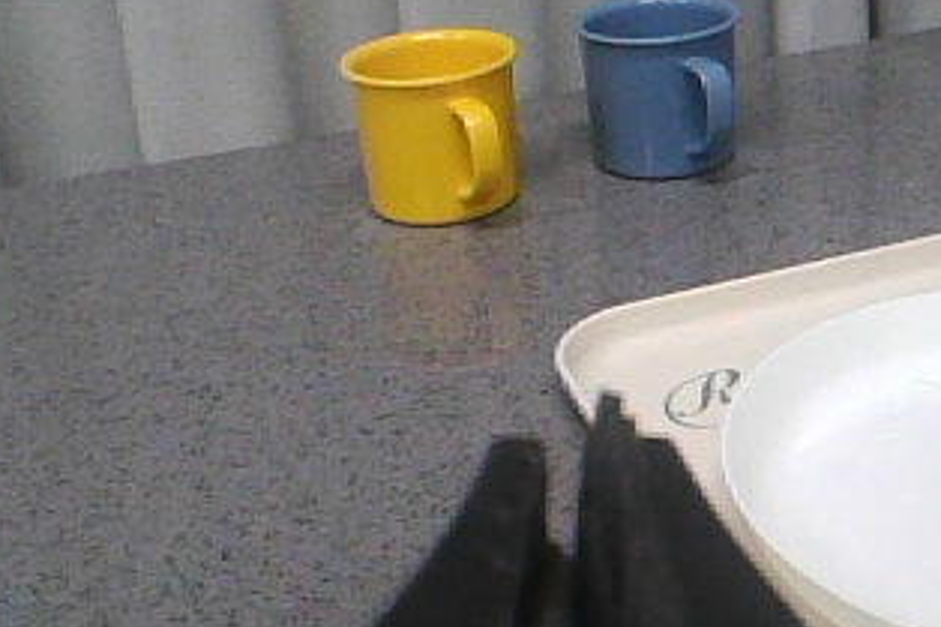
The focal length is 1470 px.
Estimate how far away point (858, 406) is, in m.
0.455
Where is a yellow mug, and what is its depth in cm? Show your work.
Position in the image: (430, 85)
Edges: (361, 126), (513, 126)
Span in pixels = 513 - 361 = 152 px
Real span ≈ 6.7 cm
Distance from the camera = focal length × real span / span in pixels = 1470 × 6.7 / 152 = 64.8 cm
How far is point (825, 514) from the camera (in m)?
0.406
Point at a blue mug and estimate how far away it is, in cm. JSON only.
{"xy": [657, 49], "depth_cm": 63.5}
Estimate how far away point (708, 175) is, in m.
0.665
